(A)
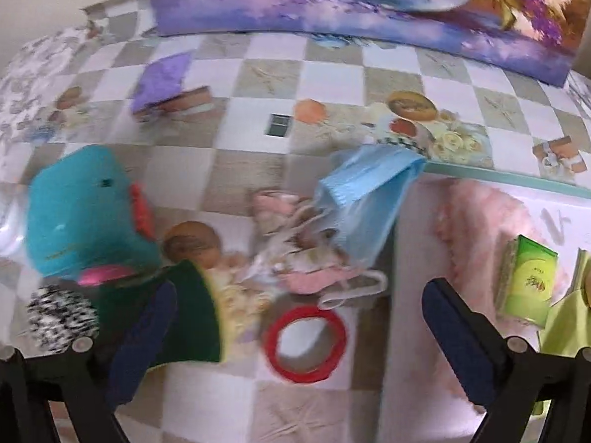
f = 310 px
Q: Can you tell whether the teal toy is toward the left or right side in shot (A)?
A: left
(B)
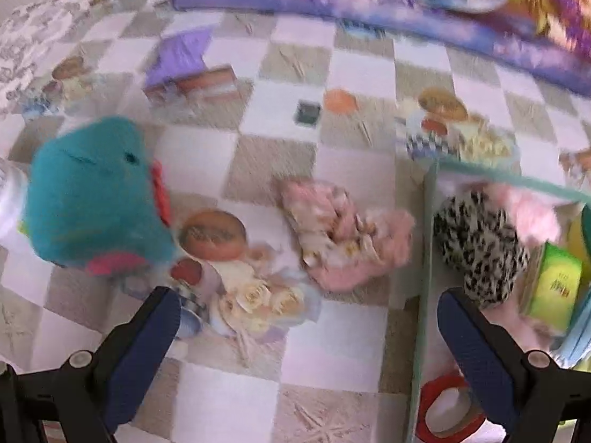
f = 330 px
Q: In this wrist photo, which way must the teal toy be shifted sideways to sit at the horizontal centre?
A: right
